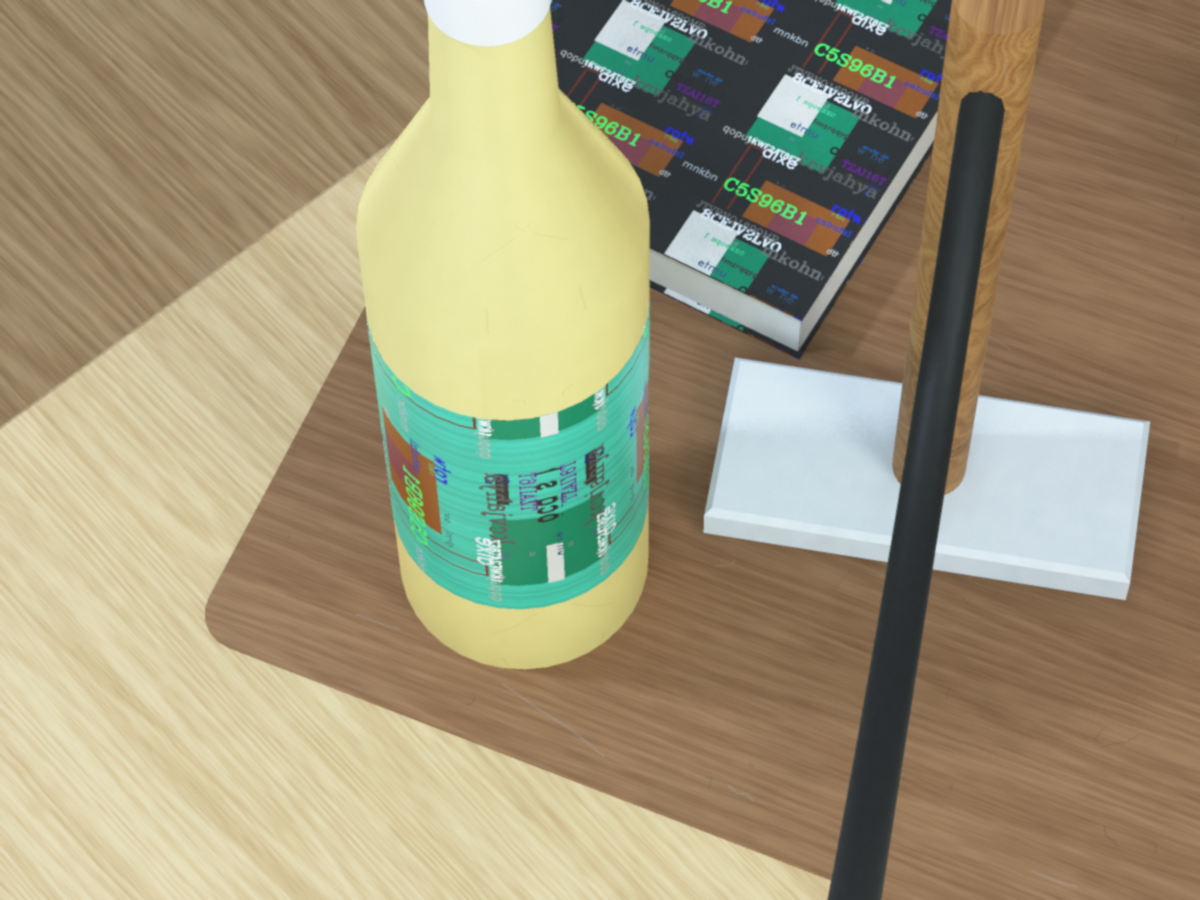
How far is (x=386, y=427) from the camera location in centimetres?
95.0

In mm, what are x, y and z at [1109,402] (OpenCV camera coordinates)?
(160, -15, 1075)

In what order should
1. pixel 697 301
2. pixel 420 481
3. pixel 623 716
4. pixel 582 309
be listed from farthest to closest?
1. pixel 697 301
2. pixel 623 716
3. pixel 420 481
4. pixel 582 309

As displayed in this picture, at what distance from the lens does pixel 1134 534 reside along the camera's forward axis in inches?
40.81

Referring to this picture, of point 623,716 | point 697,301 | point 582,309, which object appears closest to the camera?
point 582,309

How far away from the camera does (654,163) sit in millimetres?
1092

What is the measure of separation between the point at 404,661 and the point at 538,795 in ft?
0.196

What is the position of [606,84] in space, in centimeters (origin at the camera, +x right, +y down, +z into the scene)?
(0.2, -11.8, 110.7)

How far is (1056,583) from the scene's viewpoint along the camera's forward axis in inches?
40.85

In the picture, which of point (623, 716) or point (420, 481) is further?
point (623, 716)

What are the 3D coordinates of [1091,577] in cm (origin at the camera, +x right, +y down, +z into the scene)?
(14.8, 3.8, 103.0)

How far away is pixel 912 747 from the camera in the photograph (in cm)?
101.7

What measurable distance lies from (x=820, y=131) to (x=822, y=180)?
19mm

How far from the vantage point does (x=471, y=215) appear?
2.776ft

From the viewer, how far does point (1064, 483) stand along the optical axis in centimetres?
104.4

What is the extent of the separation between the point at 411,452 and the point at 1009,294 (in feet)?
0.803

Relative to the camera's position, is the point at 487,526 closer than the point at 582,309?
No

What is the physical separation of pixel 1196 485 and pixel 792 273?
14.1cm

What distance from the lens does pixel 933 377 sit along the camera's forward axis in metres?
0.888

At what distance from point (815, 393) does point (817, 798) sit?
13.0cm

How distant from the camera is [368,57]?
2034 mm

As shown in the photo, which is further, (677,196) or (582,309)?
(677,196)

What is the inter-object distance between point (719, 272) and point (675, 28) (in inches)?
3.74
